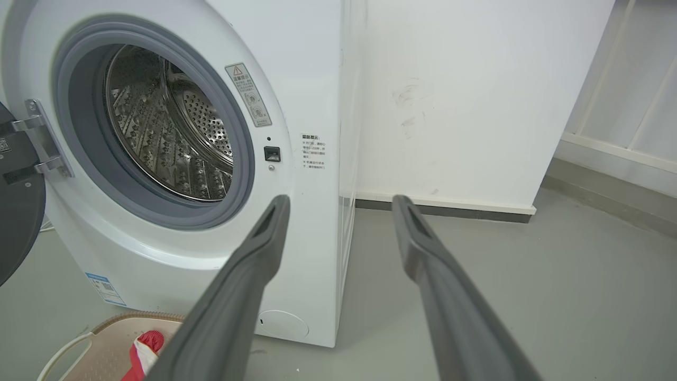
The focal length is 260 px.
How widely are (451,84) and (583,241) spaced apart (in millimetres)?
753

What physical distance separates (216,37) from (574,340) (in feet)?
3.173

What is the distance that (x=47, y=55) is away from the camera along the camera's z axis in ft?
1.162

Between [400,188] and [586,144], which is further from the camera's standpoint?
[586,144]

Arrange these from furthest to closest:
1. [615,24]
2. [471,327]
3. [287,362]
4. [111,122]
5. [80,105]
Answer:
1. [615,24]
2. [287,362]
3. [111,122]
4. [80,105]
5. [471,327]

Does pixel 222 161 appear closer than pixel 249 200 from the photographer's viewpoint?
No

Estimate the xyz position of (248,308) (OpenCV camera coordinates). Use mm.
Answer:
(-24, 33, 70)

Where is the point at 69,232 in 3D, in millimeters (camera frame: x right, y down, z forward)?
(-557, 95, 520)

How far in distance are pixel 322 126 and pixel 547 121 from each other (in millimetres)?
842

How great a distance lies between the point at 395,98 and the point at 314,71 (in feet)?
2.059

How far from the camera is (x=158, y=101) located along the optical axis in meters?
0.726

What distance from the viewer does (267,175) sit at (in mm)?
396

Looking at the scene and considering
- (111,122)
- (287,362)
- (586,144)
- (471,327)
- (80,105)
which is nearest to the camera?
(471,327)

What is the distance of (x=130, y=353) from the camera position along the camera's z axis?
0.481 metres

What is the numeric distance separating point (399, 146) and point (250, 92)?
27.10 inches

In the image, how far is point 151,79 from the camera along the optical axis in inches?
26.49

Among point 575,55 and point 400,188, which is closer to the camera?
point 575,55

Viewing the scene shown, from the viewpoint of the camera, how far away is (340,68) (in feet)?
0.949

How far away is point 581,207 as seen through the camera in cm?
109.6

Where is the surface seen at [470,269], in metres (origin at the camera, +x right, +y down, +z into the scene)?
(0.421, 0.257, 0.811)

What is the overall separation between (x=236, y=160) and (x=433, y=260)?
1.178 ft

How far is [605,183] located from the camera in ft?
3.805

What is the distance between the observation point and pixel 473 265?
822 mm
